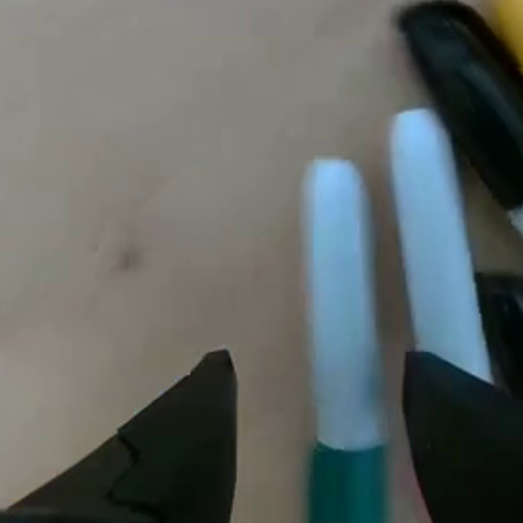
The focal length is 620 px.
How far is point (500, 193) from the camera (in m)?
0.102
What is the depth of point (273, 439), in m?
0.121
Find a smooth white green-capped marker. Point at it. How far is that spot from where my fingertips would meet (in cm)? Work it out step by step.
Where the fingertips would meet: pixel (315, 375), depth ≈ 11.0 cm
Smooth white green-capped marker: pixel (348, 518), depth ≈ 11.4 cm
Forward = object depth - fingertip depth = 11.4 - 11.0 = 0.4 cm
Right of the fingertips ≈ 0.7 cm
Down from the fingertips ≈ 2.7 cm
Total distance = √(forward² + right² + down²) = √(0.4² + 0.7² + 2.7²) = 2.8 cm
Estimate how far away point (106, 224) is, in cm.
11.7
